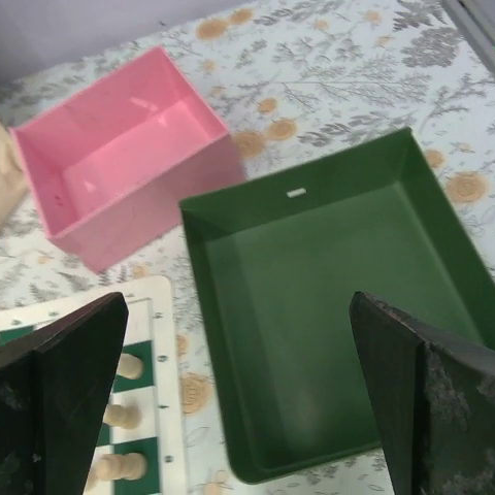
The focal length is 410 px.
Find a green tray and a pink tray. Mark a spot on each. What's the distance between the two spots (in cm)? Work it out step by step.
Green tray: pixel (339, 290), depth ≈ 31.8 cm
Pink tray: pixel (124, 155), depth ≈ 43.2 cm
Offset in the image plane ≈ 24.3 cm
Depth offset = 43.2 - 31.8 = 11.4 cm
Straight-line distance = sqrt(offset in the image plane^2 + depth offset^2) = sqrt(24.3^2 + 11.4^2) = 26.8 cm
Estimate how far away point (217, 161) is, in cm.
33.8
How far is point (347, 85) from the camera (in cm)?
41.4
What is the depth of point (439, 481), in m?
0.085
